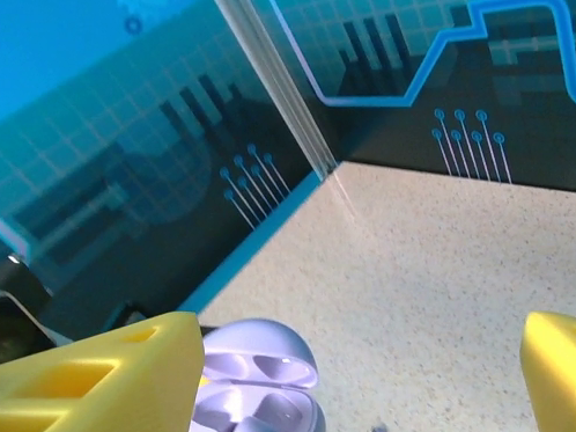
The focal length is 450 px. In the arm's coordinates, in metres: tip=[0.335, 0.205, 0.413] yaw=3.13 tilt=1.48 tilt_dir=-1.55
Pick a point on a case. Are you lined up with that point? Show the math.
Case: pixel (258, 395)
Where the gripper would land if it went straight down: below the image
Gap right in the image: about -0.055 m
Gap up in the image: about 0.026 m
Image right, in the arm's axes = (cos(yaw), sin(yaw)) = (cos(3.13), sin(3.13)) = (-1.000, 0.012)
Image up, in the arm's axes = (-sin(yaw), cos(yaw)) = (-0.012, -1.000)
Move = gap right * image right + gap up * image up = -0.055 * (-1.000, 0.012) + 0.026 * (-0.012, -1.000) = (0.055, -0.027) m
Target = tip + move = (0.335, 0.205) + (0.055, -0.027) = (0.390, 0.178) m
Distance to move = sqrt(0.055^2 + (-0.027)^2) = 0.061 m
Lined up (within 0.02 m)? 0.061 >= 0.02, so no
